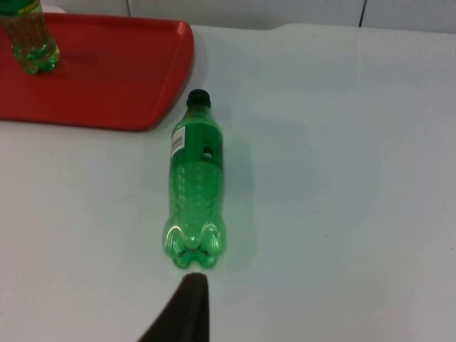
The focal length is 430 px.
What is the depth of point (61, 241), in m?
0.46
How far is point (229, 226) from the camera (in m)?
0.47
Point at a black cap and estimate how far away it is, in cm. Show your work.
Pixel: (198, 96)
Endpoints: (188, 97), (209, 98)
Apparent size = √((209 - 188)² + (98 - 97)²) = 21 px
Real size ≈ 2.7 cm
Distance from the camera = focal length · real size / apparent size = 430 · 2.7 / 21 = 55.3 cm
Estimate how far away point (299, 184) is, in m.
0.51
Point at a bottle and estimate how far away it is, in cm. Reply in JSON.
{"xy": [194, 234], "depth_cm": 40.7}
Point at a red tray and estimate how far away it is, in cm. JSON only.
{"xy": [117, 78], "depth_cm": 63.7}
